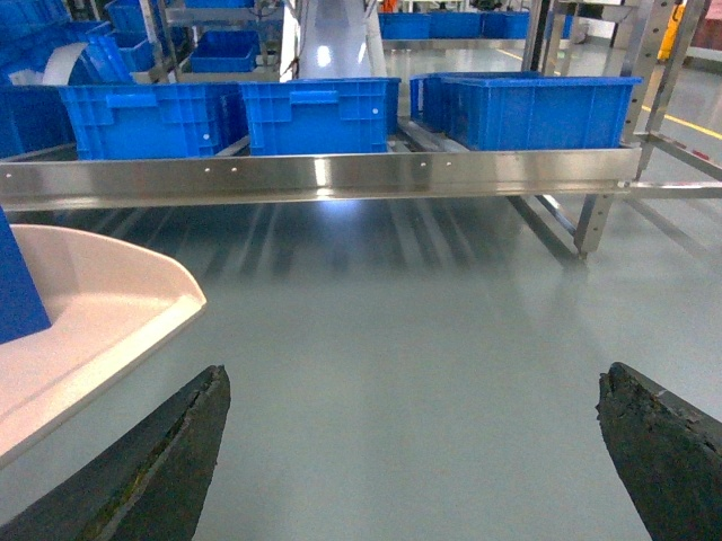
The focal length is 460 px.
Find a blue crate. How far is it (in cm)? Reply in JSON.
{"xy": [522, 113], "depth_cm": 99.9}
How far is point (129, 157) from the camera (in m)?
1.05
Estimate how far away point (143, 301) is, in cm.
30.7
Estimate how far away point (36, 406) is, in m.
0.23
